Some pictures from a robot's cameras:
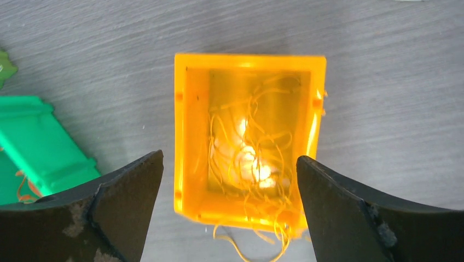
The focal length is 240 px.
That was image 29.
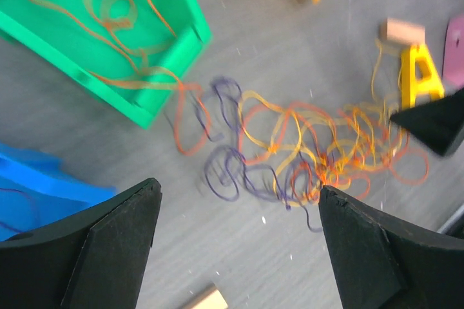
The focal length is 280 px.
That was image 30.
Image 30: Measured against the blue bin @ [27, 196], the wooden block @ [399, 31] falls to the right in the image.
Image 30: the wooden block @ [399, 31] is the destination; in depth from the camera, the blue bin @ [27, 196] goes farther
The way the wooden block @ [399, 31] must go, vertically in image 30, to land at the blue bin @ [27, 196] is down.
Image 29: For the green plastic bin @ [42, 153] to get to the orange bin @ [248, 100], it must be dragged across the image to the right.
